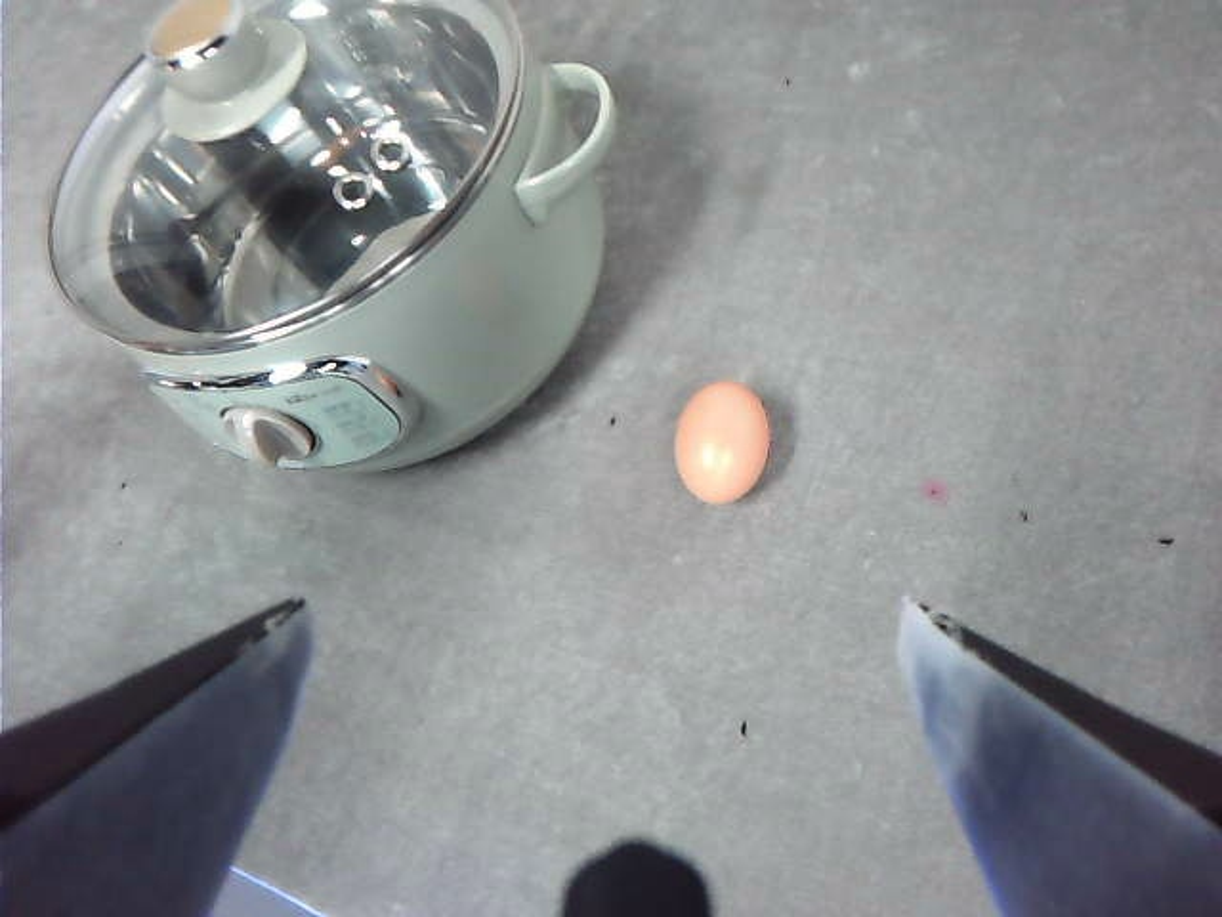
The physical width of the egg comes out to 4.2 cm.
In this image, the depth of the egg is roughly 37.6 cm.
